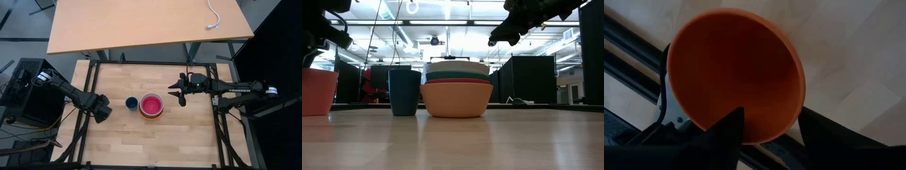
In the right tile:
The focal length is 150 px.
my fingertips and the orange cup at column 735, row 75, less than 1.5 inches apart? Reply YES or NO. NO
